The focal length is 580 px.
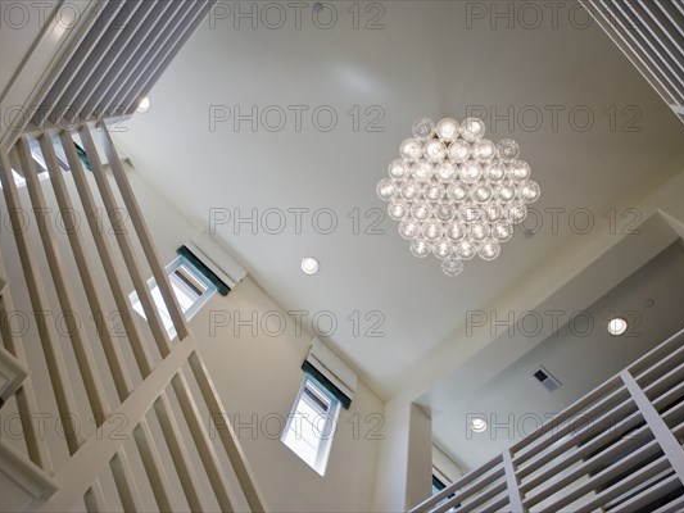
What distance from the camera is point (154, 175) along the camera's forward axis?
17.8 ft

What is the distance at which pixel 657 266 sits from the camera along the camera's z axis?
5046mm

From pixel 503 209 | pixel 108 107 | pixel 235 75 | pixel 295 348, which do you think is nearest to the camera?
pixel 108 107

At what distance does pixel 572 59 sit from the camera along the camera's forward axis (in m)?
4.47

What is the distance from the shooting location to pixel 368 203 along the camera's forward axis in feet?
17.7

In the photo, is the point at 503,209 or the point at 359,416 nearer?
the point at 503,209

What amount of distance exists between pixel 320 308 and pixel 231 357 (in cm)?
134

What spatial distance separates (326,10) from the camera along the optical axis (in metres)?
4.44

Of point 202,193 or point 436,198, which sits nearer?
point 436,198

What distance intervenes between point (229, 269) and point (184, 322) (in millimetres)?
2845

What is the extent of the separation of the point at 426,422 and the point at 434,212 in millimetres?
2630

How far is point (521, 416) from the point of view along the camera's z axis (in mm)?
6047

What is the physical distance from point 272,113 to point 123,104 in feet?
5.87

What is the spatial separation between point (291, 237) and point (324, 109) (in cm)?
133

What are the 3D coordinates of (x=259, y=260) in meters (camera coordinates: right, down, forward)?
(-0.83, 0.05, 5.81)

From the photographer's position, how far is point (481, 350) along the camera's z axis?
5466 millimetres

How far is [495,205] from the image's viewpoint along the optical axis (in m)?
4.01

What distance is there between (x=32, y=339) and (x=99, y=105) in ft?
4.69

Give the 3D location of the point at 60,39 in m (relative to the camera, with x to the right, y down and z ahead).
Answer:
(-1.13, -0.87, 2.30)

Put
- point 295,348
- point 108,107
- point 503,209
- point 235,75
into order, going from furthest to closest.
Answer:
point 295,348 → point 235,75 → point 503,209 → point 108,107

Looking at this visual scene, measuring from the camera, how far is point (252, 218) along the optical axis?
5.62 meters

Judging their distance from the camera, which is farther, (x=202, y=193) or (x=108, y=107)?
(x=202, y=193)

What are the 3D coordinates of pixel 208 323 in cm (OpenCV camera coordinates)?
(-114, 57, 492)
